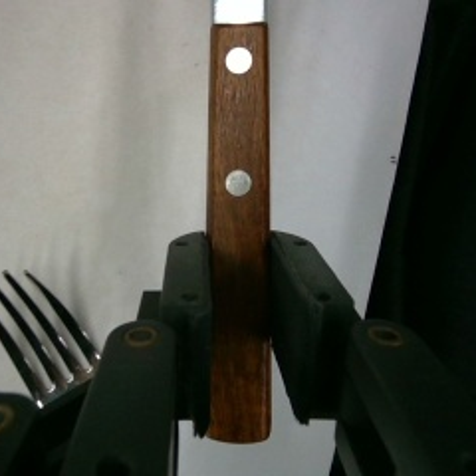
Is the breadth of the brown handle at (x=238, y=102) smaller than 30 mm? yes
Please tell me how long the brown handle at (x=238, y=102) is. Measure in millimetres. 85
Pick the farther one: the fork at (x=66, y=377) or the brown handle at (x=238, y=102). fork
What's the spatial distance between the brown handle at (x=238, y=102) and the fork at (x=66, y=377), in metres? 0.101
